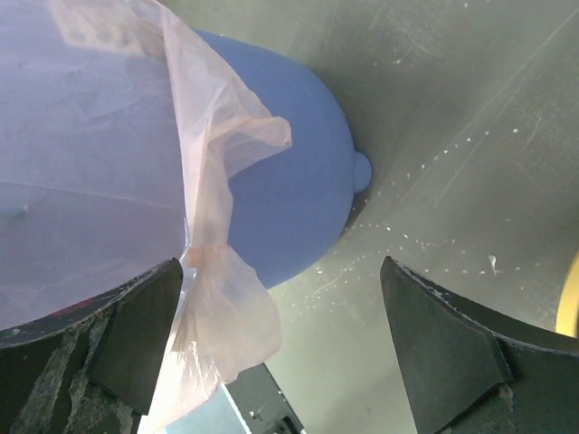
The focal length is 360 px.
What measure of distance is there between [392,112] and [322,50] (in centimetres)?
9.2

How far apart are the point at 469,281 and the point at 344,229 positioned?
114mm

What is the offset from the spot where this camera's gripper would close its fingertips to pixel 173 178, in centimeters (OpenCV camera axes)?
(-4.8, -3.9, 1.0)

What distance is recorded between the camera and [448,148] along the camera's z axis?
24.9cm

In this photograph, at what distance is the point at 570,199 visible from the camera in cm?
20.3

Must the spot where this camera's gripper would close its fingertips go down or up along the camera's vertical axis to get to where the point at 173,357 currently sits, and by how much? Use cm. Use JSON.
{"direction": "down", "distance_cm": 3.9}

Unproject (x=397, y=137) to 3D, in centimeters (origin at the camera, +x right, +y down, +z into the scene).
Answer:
(8.4, -6.4, 27.5)

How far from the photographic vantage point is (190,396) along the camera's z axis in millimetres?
153

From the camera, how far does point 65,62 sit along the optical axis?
0.144 metres

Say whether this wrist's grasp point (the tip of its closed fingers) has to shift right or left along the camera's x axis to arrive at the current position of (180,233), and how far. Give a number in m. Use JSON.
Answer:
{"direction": "left", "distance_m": 0.047}

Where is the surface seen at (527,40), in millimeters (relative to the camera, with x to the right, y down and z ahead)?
(140, -106, 206)

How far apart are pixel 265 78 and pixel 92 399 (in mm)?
196

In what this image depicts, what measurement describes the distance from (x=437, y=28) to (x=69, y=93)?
0.229 meters

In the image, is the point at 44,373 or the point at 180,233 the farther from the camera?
the point at 180,233

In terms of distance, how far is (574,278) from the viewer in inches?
7.62

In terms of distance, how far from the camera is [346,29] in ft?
0.956

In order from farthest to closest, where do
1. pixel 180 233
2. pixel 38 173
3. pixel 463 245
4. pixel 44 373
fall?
pixel 463 245, pixel 180 233, pixel 38 173, pixel 44 373

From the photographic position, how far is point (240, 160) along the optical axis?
0.594ft

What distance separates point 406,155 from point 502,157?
0.067m

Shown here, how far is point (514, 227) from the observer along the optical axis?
227 millimetres

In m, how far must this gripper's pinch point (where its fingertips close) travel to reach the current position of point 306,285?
0.236

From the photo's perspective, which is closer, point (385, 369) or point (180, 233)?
point (180, 233)

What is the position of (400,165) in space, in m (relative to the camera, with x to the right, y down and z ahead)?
(0.087, -0.043, 0.277)

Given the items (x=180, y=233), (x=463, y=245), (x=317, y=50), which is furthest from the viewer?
(x=317, y=50)

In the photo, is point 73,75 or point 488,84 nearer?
point 73,75

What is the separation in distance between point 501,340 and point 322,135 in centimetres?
19.0

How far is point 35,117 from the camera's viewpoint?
13.6 cm
